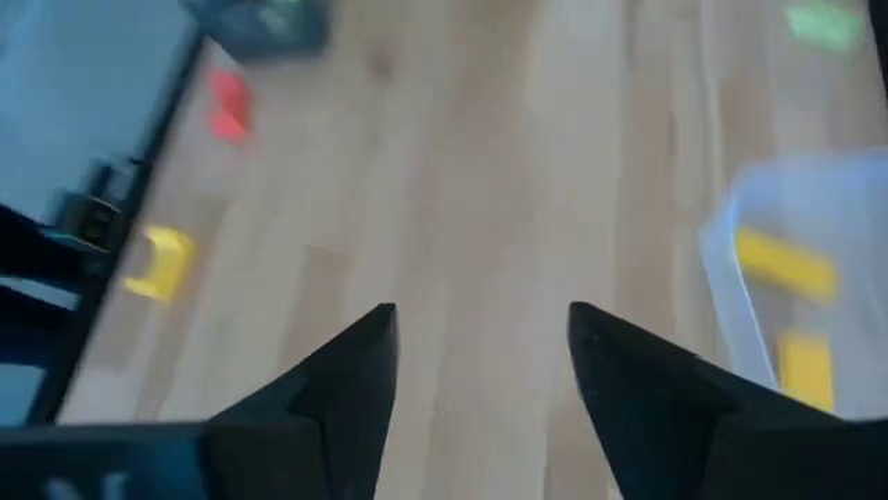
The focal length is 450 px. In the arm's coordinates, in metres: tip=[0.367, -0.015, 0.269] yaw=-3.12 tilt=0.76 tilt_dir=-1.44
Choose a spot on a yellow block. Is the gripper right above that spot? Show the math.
Yellow block: pixel (784, 264)
Spot straight below the gripper: (489, 404)
Gap right in the image ≈ 0.249 m
Gap up in the image ≈ 0.109 m
Image right, in the arm's axes = (cos(yaw), sin(yaw)) = (cos(-3.12), sin(-3.12)) = (-1.000, -0.022)
Image up, in the arm's axes = (-sin(yaw), cos(yaw)) = (0.022, -1.000)
Move = gap right × image right + gap up × image up = 0.249 × (-1.000, -0.022) + 0.109 × (0.022, -1.000) = (-0.247, -0.114) m
Target = tip + move = (0.367, -0.015) + (-0.247, -0.114) = (0.120, -0.129) m
Length of the move = √((-0.247)² + (-0.114)²) = 0.272 m
Lined up (within 0.02 m)? 0.272 ≥ 0.02, so no
